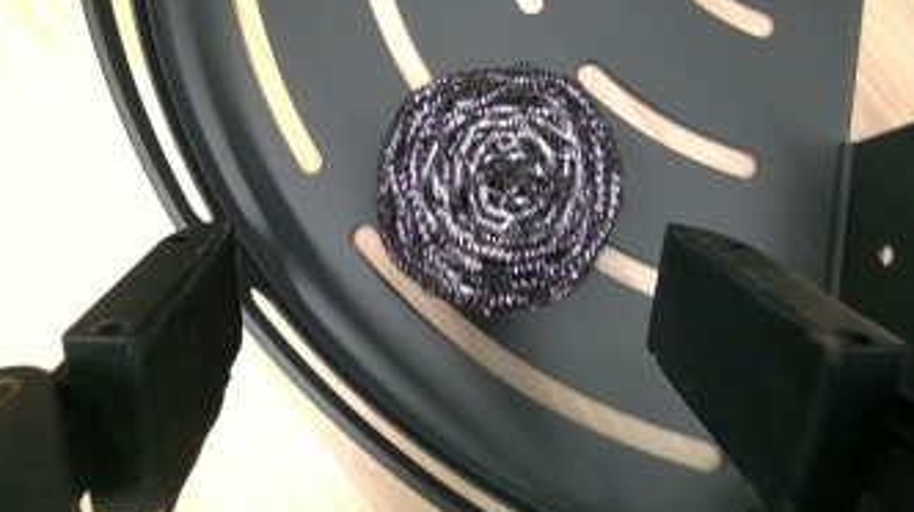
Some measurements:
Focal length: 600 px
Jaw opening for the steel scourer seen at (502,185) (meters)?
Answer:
0.055 metres
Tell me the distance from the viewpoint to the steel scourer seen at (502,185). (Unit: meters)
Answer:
0.134 metres
